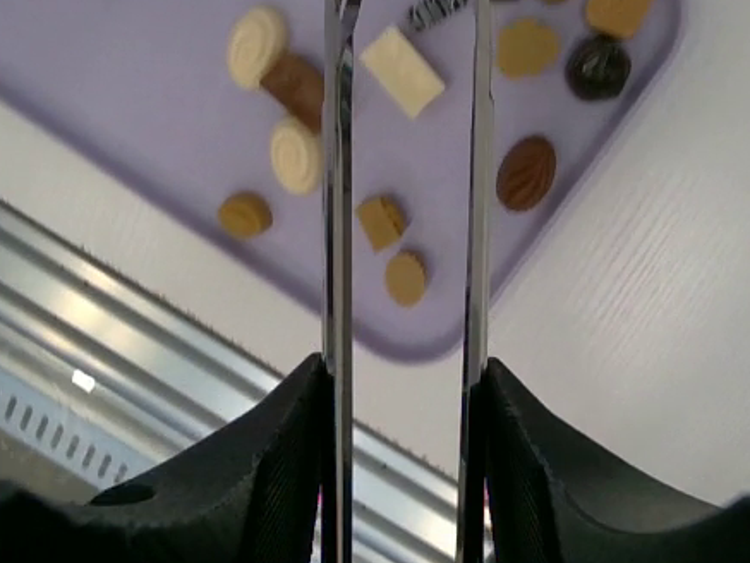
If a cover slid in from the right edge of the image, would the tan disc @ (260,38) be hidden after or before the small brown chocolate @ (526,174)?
after
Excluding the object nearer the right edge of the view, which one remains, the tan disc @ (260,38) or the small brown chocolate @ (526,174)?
the tan disc
